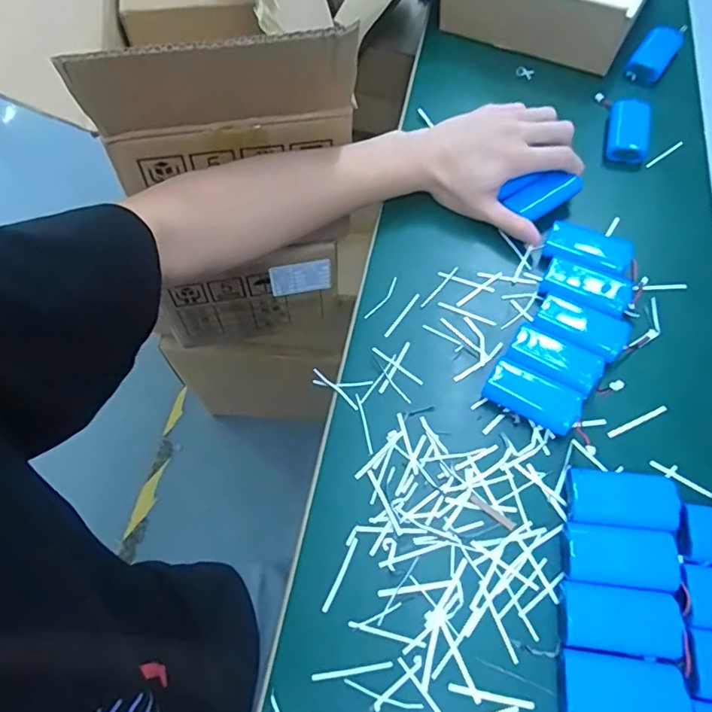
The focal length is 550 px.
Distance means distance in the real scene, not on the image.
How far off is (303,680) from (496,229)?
385 millimetres

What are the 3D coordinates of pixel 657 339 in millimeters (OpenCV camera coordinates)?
(241, -13, 436)

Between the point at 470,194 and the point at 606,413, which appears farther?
the point at 470,194

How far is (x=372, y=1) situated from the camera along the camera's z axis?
0.78m

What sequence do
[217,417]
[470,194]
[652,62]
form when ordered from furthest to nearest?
1. [217,417]
2. [652,62]
3. [470,194]

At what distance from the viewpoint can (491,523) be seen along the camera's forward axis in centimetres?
37.8

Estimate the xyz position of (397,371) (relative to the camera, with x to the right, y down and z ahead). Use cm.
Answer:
(3.3, 1.2, 43.7)

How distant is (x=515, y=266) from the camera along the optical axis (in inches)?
18.79

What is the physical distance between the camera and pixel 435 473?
0.40 metres

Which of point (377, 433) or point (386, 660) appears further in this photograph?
point (377, 433)

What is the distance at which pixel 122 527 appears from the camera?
1061mm

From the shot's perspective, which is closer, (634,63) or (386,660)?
(386,660)

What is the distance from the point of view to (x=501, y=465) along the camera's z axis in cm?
39.6

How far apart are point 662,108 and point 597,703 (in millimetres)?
538

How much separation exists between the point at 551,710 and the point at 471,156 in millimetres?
408

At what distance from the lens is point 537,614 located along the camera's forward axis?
1.148 ft

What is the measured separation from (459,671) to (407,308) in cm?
26.9

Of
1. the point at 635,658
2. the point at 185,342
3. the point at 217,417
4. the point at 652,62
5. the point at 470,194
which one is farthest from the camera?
the point at 217,417

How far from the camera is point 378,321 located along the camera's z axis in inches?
18.11

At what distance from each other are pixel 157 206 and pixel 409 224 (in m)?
0.22

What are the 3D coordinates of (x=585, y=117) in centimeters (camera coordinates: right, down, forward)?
(23.3, -24.3, 55.5)

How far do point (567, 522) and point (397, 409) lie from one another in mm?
142

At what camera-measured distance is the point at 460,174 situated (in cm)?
47.2
